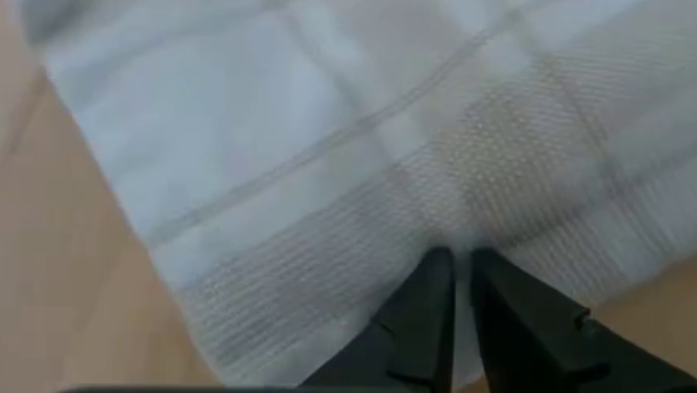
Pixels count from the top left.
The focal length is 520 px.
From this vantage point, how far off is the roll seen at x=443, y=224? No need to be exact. Roughly 11 cm.
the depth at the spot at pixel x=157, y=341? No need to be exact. It's roughly 13 cm from the lens.
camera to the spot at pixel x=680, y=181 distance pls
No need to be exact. About 11 cm from the camera.
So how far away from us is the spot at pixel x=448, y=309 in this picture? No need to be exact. I'd estimate 8 cm.
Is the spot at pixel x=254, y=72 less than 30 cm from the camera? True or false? true
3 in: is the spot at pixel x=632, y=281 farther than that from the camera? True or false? true
